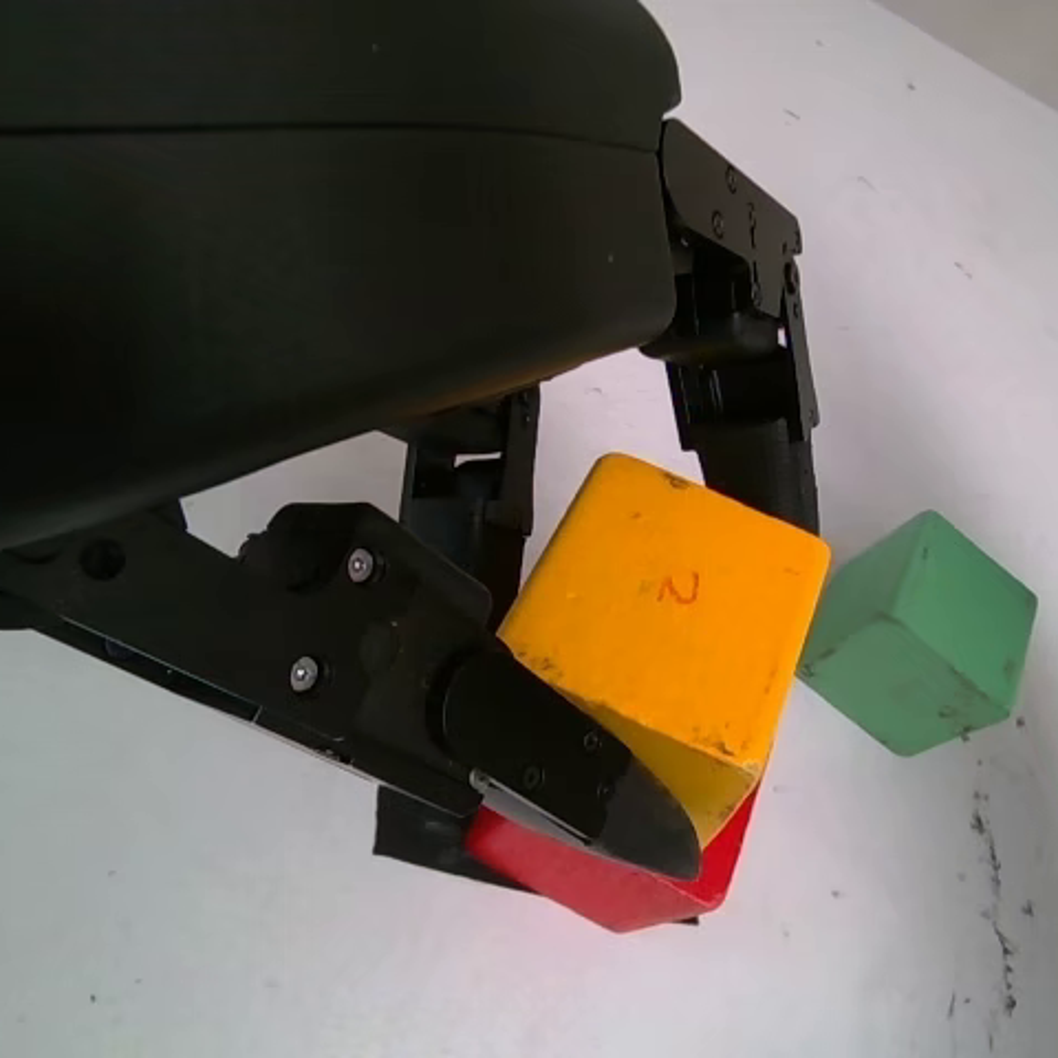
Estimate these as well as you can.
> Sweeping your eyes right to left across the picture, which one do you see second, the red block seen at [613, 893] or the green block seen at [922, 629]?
the red block
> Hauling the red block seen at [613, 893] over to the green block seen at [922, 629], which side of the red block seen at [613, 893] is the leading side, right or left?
right
